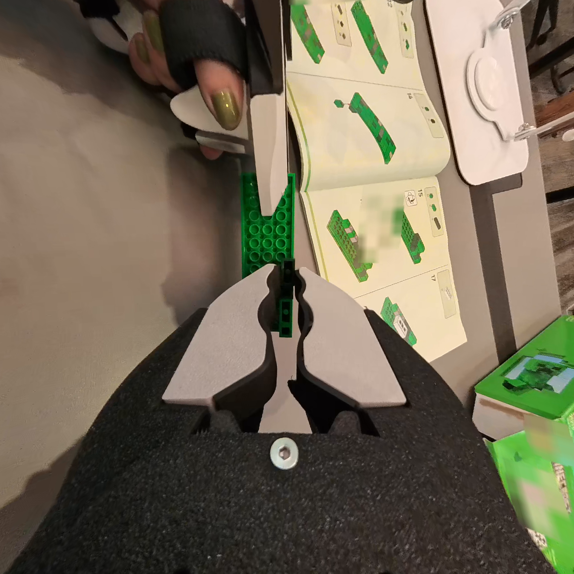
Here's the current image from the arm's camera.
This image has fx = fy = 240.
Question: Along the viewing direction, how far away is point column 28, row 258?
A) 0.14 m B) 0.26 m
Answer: A

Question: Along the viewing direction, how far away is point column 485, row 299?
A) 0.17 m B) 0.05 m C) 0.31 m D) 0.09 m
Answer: C

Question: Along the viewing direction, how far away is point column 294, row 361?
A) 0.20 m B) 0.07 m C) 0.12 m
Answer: A

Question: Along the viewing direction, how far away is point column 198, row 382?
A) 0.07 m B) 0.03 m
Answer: A

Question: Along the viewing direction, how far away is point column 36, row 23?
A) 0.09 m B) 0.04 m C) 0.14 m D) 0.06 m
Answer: C

